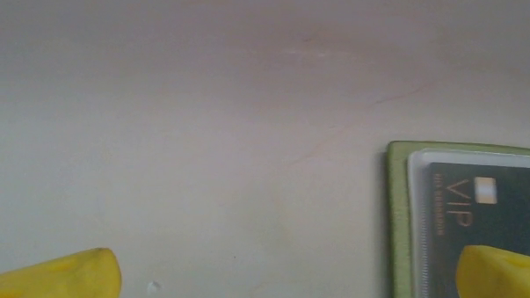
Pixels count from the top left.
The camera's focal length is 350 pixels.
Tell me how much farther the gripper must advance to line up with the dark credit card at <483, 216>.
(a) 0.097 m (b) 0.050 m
(b)
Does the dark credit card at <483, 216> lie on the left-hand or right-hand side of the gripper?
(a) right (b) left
(a)
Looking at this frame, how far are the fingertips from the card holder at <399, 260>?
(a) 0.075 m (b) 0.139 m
(a)
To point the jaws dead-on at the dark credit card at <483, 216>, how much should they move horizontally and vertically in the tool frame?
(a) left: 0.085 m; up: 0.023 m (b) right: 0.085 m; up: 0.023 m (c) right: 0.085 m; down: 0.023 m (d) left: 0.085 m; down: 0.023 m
(c)
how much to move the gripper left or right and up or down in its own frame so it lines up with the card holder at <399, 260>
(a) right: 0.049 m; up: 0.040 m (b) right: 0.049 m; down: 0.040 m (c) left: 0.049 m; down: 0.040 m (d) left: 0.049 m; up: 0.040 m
(b)
